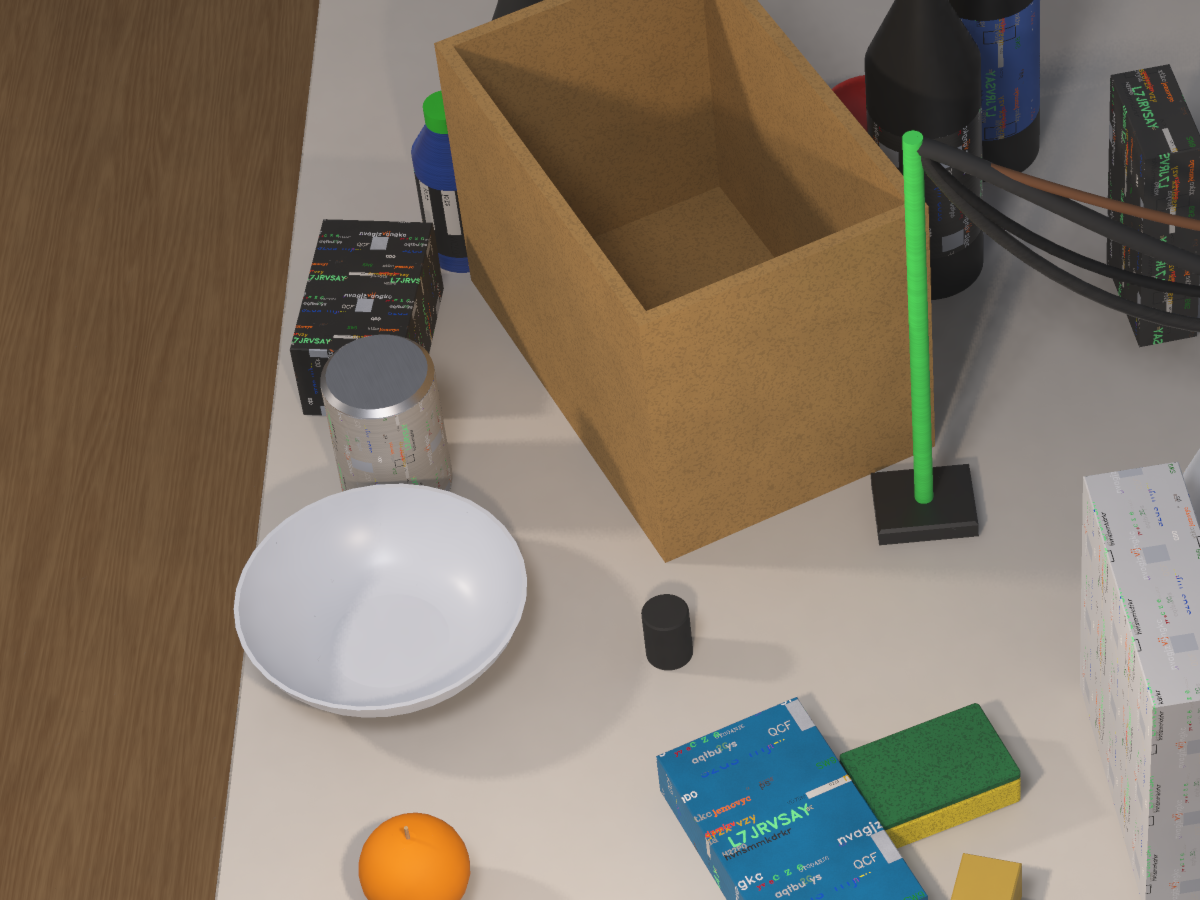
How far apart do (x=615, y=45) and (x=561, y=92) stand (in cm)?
4.8

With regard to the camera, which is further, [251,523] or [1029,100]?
[251,523]

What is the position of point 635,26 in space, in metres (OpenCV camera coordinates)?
(0.024, -0.284, 2.502)

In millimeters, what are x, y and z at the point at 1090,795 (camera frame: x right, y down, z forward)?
(297, 209, 2262)

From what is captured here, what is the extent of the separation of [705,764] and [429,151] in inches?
20.35

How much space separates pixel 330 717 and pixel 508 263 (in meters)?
0.34

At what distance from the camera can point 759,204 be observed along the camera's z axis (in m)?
2.58

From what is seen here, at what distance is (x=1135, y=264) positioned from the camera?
2.47 m

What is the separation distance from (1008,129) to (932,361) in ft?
0.86

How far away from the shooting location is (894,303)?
92.43 inches

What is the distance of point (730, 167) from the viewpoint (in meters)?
2.60

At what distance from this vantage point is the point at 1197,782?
83.20 inches

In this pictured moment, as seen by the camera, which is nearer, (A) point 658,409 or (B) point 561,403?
(A) point 658,409

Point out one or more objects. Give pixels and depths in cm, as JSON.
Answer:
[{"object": "box", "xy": [364, 294], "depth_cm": 251.1}, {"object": "sponge", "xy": [935, 775], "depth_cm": 224.5}]

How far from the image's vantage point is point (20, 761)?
3255 millimetres

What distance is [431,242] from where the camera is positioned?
2.55 metres

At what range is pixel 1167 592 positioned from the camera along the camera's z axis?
2.11 meters
